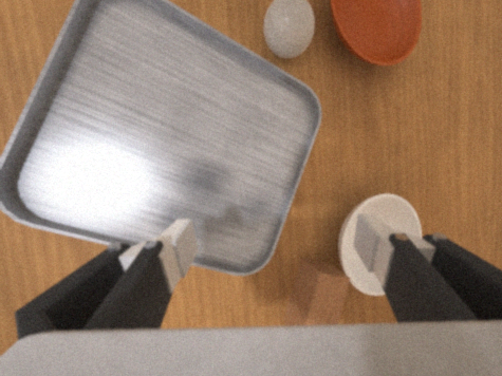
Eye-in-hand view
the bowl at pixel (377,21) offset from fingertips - 0.11 metres to the right / 0.14 metres up / 0.16 metres forward.
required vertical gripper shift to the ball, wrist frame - 0.12 metres up.
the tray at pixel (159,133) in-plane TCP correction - 0.09 metres to the left / 0.05 metres up.
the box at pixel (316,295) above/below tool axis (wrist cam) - 0.08 metres down.
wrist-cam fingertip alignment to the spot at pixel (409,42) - 0.13 metres to the right / 0.12 metres up.
